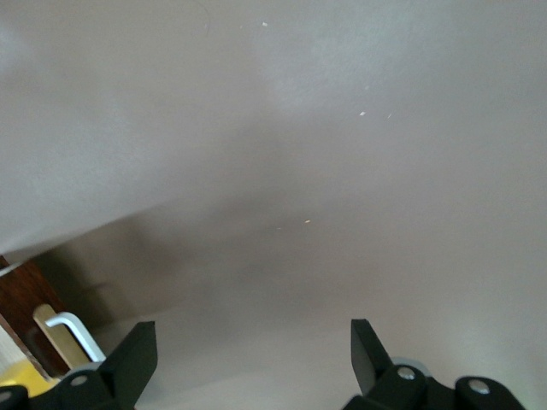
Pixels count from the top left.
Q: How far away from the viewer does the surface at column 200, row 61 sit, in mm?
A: 443
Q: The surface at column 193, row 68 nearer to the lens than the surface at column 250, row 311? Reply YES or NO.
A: YES
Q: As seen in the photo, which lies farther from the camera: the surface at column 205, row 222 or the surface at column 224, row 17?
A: surface at column 205, row 222
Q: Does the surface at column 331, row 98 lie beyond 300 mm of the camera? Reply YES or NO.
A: YES
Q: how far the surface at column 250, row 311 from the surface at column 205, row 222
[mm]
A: 173
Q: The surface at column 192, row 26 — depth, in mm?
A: 430
